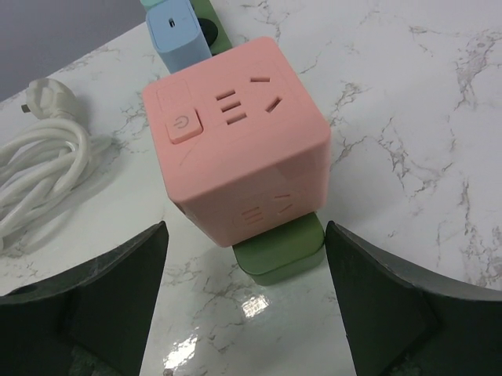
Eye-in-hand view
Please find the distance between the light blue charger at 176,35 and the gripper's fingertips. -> approx. 111 mm
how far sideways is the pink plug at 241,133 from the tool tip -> 1 mm to the left
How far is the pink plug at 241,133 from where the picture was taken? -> approx. 108 mm
